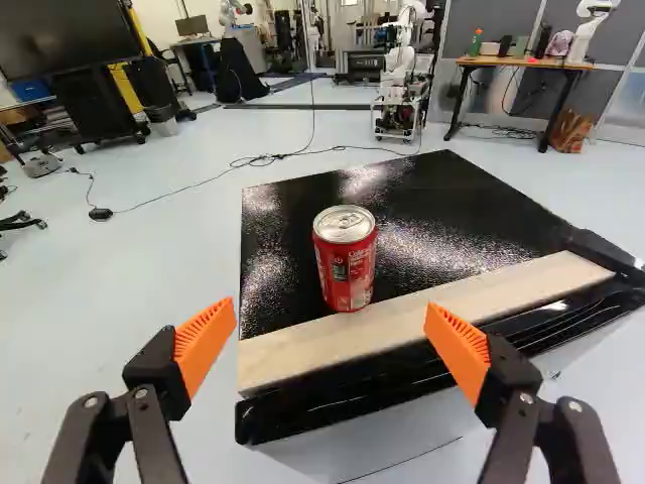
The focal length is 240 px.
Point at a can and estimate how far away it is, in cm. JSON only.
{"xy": [344, 227], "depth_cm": 21.2}
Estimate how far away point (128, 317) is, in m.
1.211
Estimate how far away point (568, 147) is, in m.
2.284
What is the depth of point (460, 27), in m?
2.443
